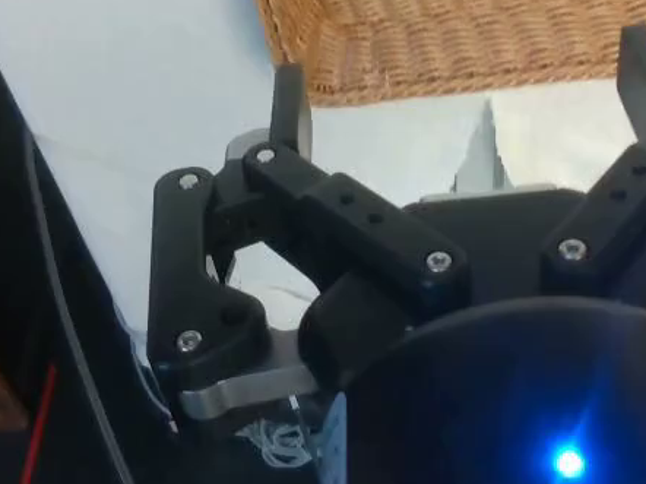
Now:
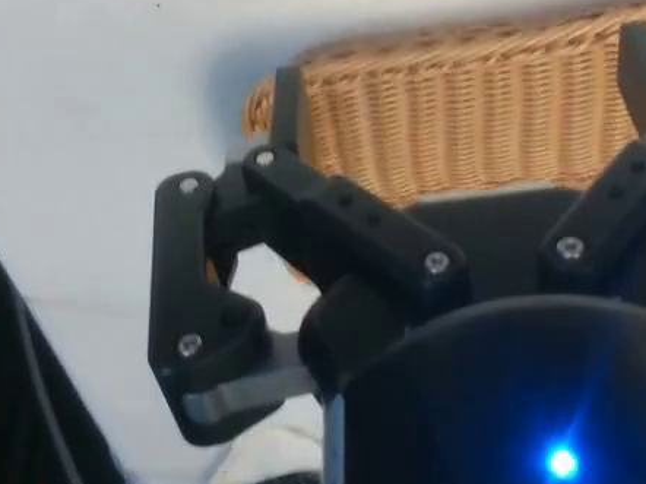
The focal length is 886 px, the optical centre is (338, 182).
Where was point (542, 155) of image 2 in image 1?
out of view
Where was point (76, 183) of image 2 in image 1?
out of view
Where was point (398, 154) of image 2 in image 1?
out of view
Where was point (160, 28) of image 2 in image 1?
out of view
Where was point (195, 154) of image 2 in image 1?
out of view
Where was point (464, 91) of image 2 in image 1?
out of view
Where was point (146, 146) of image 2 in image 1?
out of view
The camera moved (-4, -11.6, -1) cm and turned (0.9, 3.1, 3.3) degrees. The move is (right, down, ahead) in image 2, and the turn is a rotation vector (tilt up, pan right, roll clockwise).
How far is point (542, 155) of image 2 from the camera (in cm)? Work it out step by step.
In image 1: out of view, so can't triangulate
Depth by eye ~ 61.3 cm
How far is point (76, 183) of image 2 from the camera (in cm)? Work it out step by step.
In image 1: out of view, so can't triangulate
Depth by eye ~ 62.5 cm
